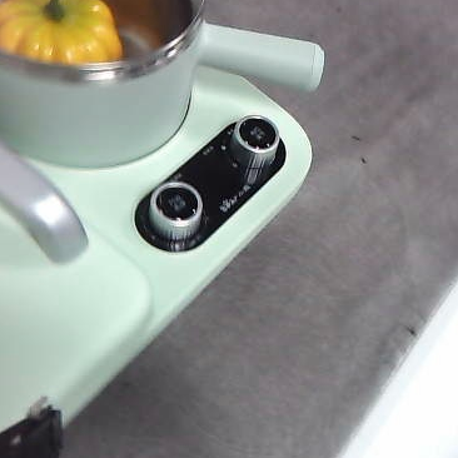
The end effector reaches the glossy yellow pumpkin with its fingertips after moving 13.5 cm left, 9.9 cm up and 27.7 cm forward.
